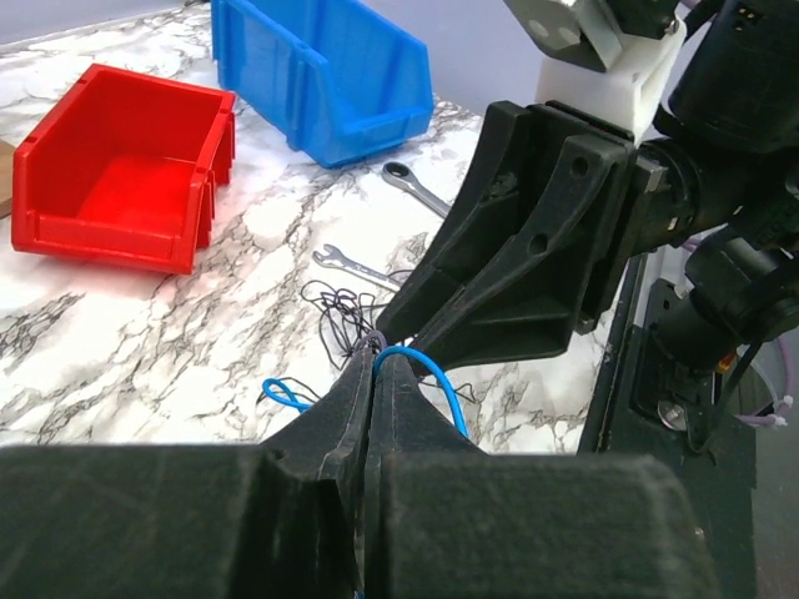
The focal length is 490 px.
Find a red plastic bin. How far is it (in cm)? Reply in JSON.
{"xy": [120, 169], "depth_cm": 44.5}
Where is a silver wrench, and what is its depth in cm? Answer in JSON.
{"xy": [397, 175], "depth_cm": 55.5}
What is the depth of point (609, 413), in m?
0.411
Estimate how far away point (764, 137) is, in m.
0.210
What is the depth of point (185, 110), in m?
0.438
